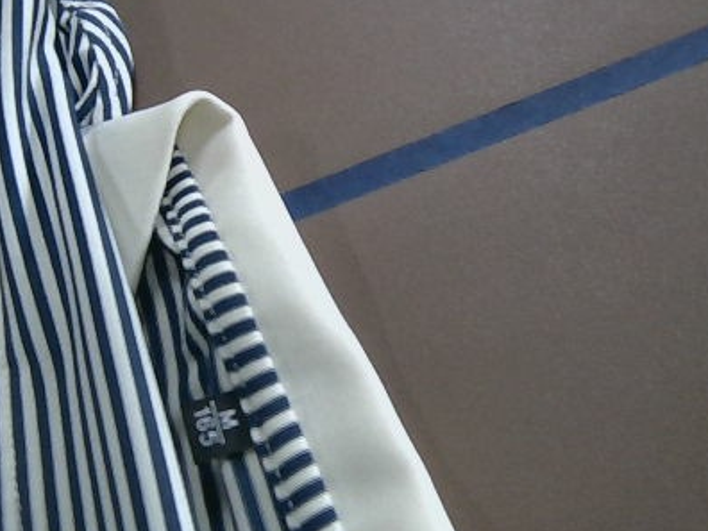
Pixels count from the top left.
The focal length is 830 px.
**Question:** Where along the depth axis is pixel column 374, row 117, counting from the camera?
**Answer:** 231 mm.

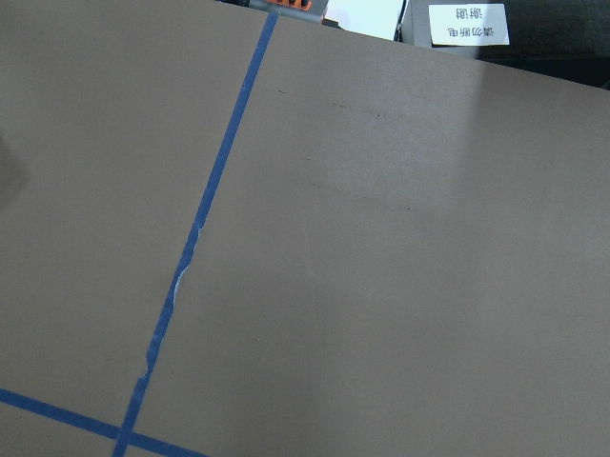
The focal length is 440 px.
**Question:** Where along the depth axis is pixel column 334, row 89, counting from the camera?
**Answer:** 416 mm.

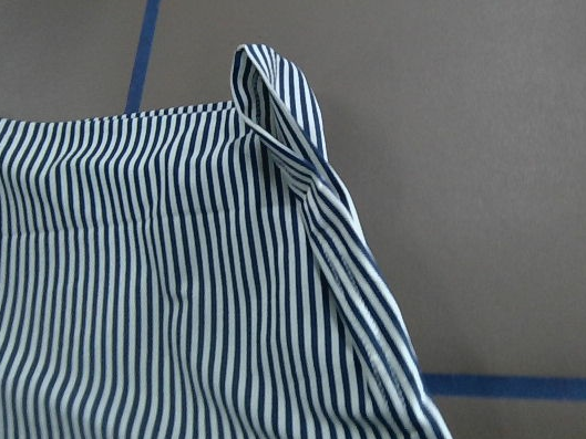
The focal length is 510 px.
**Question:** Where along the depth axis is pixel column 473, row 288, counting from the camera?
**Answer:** 243 mm.

